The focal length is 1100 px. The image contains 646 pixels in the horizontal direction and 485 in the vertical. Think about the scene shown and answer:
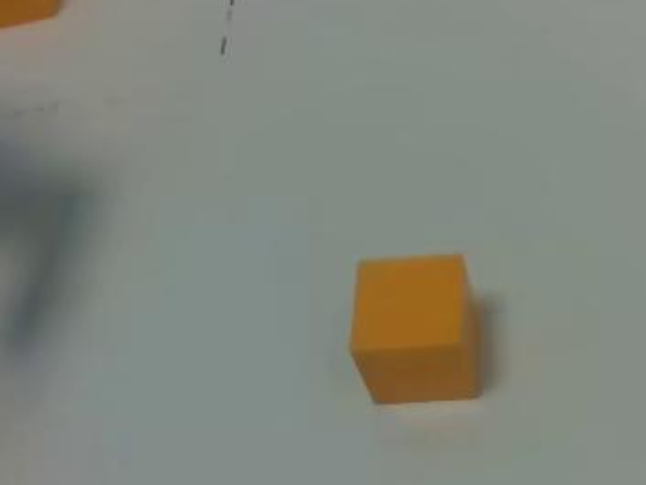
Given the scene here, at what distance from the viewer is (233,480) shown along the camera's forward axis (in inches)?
16.12

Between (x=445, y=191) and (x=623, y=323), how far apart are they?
103mm

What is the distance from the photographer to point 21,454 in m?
0.45

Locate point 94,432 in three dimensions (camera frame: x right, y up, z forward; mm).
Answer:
(-91, -76, 442)

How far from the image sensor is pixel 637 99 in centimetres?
47.7

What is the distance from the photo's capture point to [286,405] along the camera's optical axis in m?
0.42

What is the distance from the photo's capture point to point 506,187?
0.47m

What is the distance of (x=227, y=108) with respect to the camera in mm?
548

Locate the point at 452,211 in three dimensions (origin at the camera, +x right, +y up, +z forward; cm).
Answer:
(5.5, 1.3, 46.5)

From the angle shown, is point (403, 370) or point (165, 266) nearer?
point (403, 370)

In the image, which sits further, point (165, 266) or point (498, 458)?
point (165, 266)

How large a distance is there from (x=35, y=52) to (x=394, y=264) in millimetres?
313

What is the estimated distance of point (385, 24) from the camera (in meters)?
0.56

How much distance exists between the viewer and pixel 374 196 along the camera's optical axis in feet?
1.58

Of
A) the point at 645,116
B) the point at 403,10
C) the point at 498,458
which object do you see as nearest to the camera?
the point at 498,458

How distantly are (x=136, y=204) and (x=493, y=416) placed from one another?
211 mm

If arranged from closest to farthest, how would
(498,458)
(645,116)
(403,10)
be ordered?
(498,458) → (645,116) → (403,10)

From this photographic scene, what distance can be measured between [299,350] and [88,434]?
3.56 inches

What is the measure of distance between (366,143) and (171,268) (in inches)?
4.14

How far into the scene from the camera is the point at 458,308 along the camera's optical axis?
375mm

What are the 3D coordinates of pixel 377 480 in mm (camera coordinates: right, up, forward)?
(20, -86, 393)

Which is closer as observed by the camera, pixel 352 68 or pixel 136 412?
pixel 136 412

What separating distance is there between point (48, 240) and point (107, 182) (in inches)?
1.59
